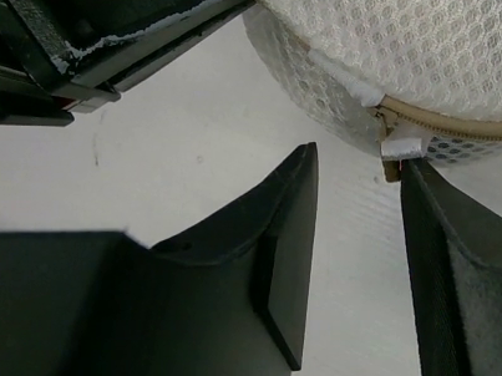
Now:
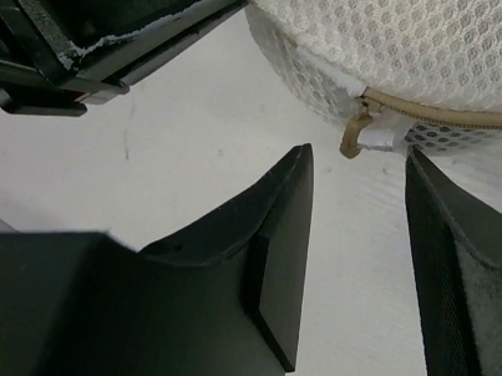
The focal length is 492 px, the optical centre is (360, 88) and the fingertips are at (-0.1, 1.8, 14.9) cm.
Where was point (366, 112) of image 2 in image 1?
[380, 123]
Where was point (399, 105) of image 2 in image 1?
[418, 115]
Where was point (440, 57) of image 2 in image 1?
[462, 63]
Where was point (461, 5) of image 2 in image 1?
[484, 8]
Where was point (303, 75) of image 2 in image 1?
[306, 81]
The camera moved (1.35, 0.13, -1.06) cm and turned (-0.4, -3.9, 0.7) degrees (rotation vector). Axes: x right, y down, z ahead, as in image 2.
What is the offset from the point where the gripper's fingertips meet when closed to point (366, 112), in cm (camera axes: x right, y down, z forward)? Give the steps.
Same point in image 1: (380, 123)
Lens distortion: small
With the camera's turn undone = (380, 123) rotated by (0.4, 3.9, -0.7) degrees = (414, 119)
Disparity in x = 414 - 366 = 48 px
Pixels from centre = 414 - 360 = 54 px
Depth = (focal length × move right - pixels from centre × move ahead) / disparity = (492 × 1.35 - 54 × (-1.06)) / 48 = (664.2 - (-57.24)) / 48 = 721.44 / 48 = 15.0 cm
Right of the camera = (x - centre x) × depth / focal length = (366 - 360) × 15.0 / 492 = 0.2 cm
Down from the camera = (y - centre y) × depth / focal length = (112 - 88) × 15.0 / 492 = 0.7 cm
From the fingertips = (right, down, depth) - fingertips = (0.2, 0.7, 15.0) - (-0.1, 1.8, 14.9) = (0.3, -1.1, 0.1) cm
Between the fingers? maybe
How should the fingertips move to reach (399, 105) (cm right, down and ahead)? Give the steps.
Same point in image 1: (418, 115)
Lens distortion: small
With the camera's turn undone = (418, 115) rotated by (0.4, 3.9, -0.7) degrees = (453, 111)
Disparity in x = 453 - 399 = 54 px
Pixels from centre = 453 - 360 = 93 px
Depth = (focal length × move right - pixels from centre × move ahead) / disparity = (492 × 1.35 - 93 × (-1.06)) / 54 = (664.2 - (-98.58)) / 54 = 762.78 / 54 = 14.1 cm
Right of the camera = (x - centre x) × depth / focal length = (399 - 360) × 14.1 / 492 = 1.1 cm
Down from the camera = (y - centre y) × depth / focal length = (105 - 88) × 14.1 / 492 = 0.5 cm
From the fingertips = (right, down, depth) - fingertips = (1.1, 0.5, 14.1) - (-0.1, 1.8, 14.9) = (1.2, -1.3, -0.8) cm
Between the fingers? maybe
